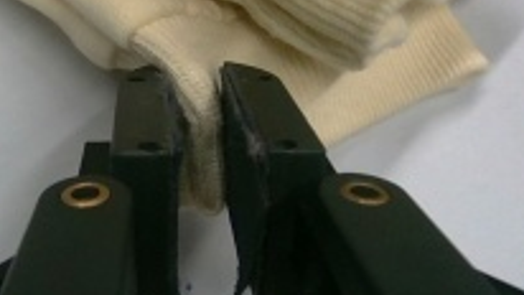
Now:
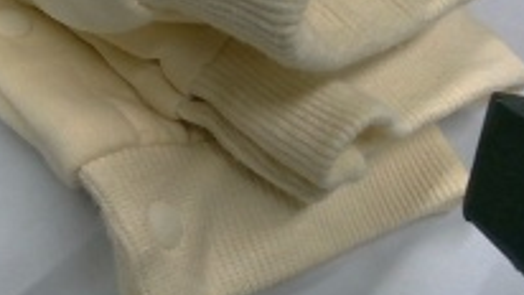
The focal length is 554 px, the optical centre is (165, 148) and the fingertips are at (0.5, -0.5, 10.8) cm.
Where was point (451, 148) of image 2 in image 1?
[461, 27]
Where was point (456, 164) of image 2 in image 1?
[467, 41]
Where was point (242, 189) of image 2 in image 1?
[278, 65]
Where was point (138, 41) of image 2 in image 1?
out of view
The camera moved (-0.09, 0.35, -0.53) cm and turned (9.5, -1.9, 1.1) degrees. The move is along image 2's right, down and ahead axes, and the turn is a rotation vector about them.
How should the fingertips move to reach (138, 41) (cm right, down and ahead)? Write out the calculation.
Match in image 1: out of view, so can't triangulate
Depth ≈ 11.5 cm
Right of the camera = (x - centre x) × depth / focal length = (138 - 165) × 11.5 / 554 = -0.6 cm
Down from the camera = (y - centre y) × depth / focal length = (41 - 148) × 11.5 / 554 = -2.2 cm
Offset = (right, down, depth) - fingertips = (-0.6, -2.2, 11.5) - (0.5, -0.5, 10.8) = (-1.1, -1.7, 0.7) cm
Between the fingers? maybe
